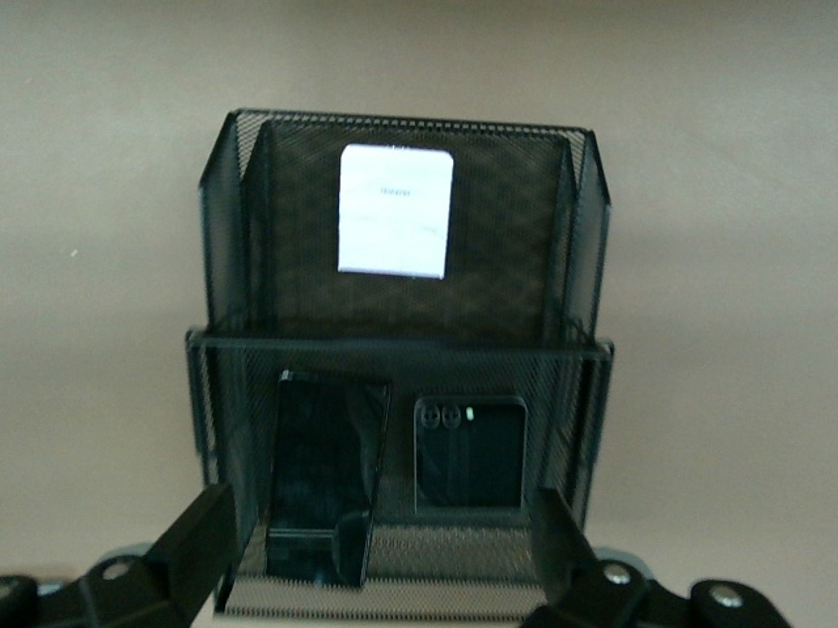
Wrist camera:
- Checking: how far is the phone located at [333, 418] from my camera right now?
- The range from the camera to the phone located at [333, 418] is 32.0cm.
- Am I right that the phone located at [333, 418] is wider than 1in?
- yep
